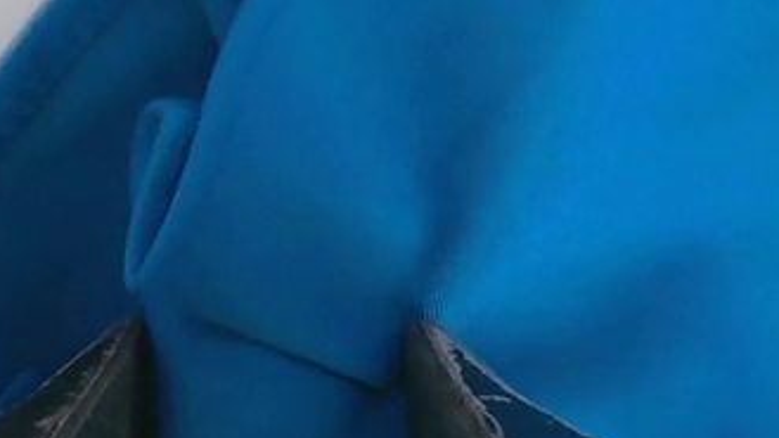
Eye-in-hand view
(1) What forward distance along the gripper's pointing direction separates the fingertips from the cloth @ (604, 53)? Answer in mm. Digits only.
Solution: 35
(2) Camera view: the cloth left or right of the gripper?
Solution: right
